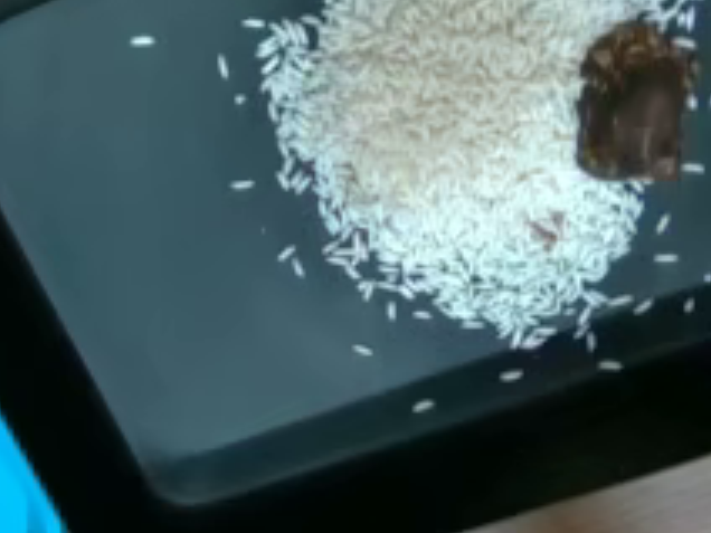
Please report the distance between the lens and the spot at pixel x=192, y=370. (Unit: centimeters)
34.0 cm from the camera.
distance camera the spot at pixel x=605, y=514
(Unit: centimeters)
36.3 cm from the camera.
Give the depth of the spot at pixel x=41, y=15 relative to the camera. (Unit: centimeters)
The spot at pixel x=41, y=15 sits about 29.4 cm away.
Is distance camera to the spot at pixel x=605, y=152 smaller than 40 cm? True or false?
true
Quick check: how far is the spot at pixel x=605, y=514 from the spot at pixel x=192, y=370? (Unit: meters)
approx 0.141 m
